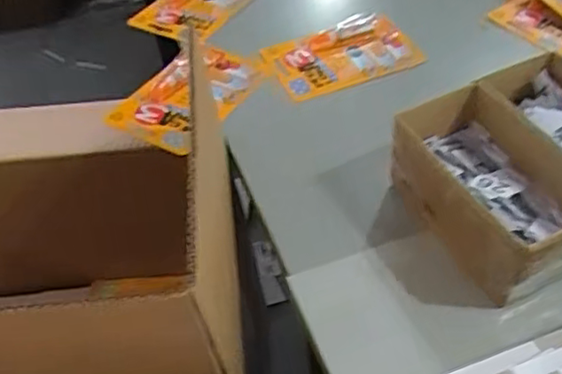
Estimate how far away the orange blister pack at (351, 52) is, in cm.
66.6
